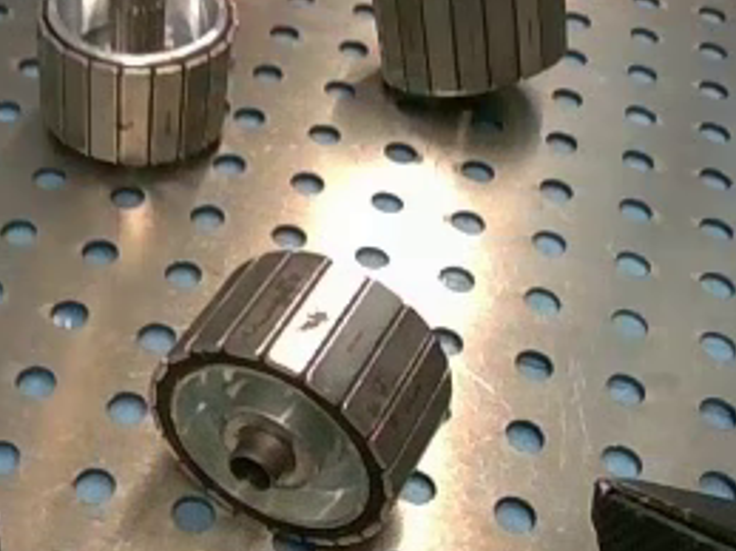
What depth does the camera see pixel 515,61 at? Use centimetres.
24.2 centimetres

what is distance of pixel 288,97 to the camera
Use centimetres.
24.6 centimetres

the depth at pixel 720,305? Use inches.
8.7 inches

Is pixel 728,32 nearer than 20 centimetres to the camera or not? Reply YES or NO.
NO

